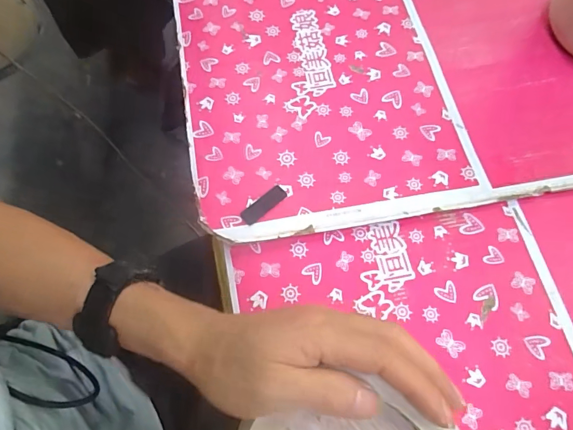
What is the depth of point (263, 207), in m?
0.39
